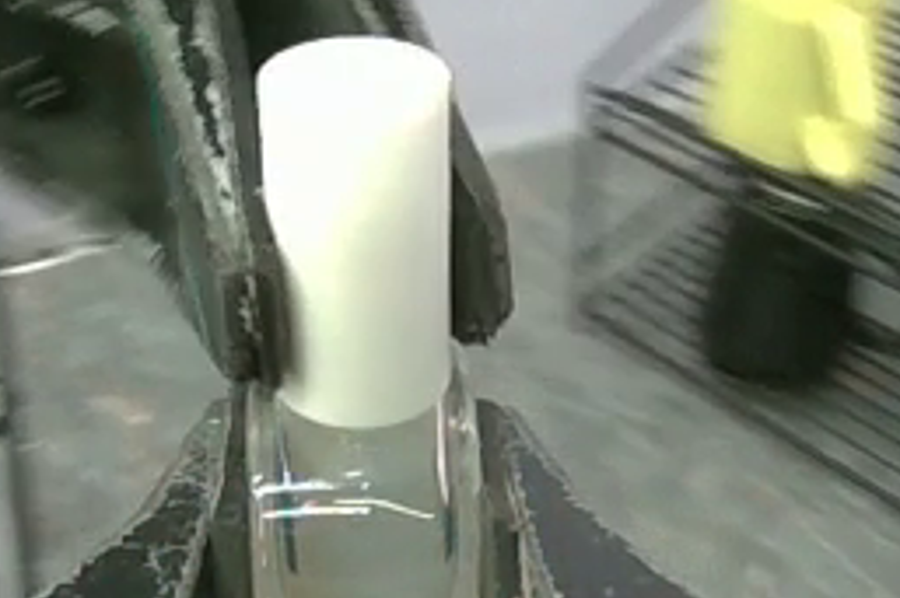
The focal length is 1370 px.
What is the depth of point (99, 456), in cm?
72.6
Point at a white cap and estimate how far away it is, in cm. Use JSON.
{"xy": [351, 110], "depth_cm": 10.6}
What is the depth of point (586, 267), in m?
0.807
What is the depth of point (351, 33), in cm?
13.3
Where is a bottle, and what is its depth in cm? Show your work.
Position in the image: (358, 442)
Edge pixels: (248, 408), (465, 396)
Apparent span = √((465 − 248)² + (408 − 396)²) = 217 px
Physical span ≈ 2.0 cm
Distance from the camera = focal length × physical span ÷ apparent span = 1370 × 2.0 ÷ 217 = 12.6 cm
